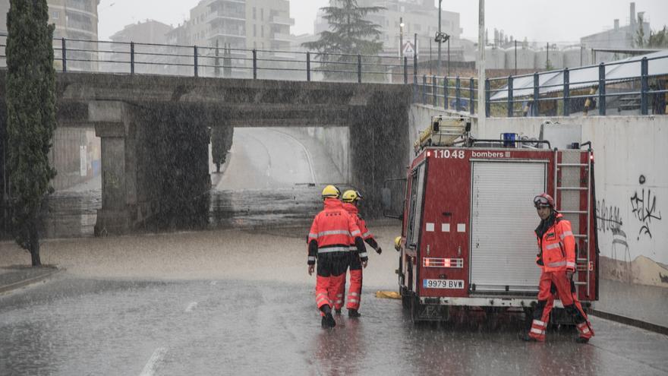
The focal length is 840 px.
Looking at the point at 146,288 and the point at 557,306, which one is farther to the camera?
the point at 146,288

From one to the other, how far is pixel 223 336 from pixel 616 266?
9539mm

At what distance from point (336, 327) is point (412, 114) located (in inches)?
957

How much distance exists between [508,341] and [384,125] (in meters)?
32.6

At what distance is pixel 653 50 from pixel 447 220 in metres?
33.3

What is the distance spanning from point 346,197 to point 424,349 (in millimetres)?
3704

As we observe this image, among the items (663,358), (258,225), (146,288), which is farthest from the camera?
(258,225)

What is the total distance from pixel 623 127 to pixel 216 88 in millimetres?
19959

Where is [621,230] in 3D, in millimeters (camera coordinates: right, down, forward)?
(5783, 856, 17000)

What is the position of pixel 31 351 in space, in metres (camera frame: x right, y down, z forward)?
(-3.48, 1.88, 9.71)

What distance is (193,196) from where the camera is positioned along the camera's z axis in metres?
54.2

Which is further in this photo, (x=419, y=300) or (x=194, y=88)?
(x=194, y=88)

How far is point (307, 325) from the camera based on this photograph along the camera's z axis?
11.8m

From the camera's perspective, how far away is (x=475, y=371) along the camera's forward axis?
28.6ft

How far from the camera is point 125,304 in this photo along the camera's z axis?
14.0 metres

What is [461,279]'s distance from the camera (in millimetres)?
10922

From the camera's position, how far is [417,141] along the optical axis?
1502cm

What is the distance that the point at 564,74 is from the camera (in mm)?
19672

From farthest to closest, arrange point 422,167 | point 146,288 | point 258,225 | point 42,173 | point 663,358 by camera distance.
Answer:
1. point 258,225
2. point 42,173
3. point 146,288
4. point 422,167
5. point 663,358

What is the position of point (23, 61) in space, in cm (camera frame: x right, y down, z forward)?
(-768, -313, 2088)

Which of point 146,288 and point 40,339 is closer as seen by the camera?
point 40,339

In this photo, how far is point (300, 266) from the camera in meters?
20.4

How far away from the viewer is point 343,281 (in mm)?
12234
